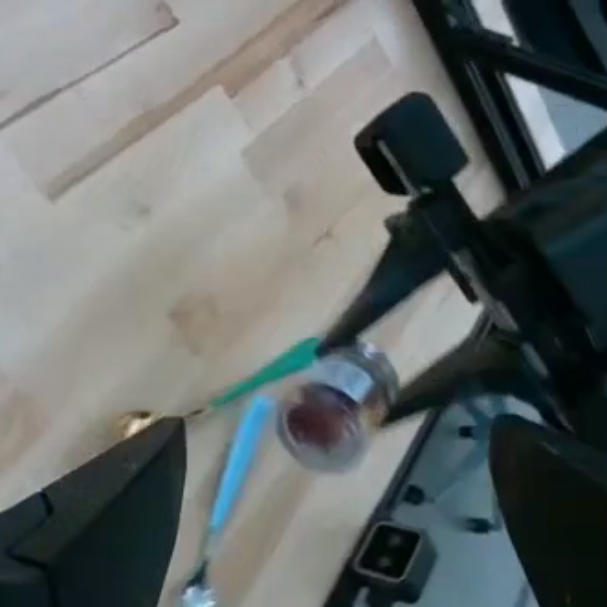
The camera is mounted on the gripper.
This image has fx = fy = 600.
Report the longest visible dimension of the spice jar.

roughly 0.059 meters

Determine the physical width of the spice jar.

roughly 0.037 meters

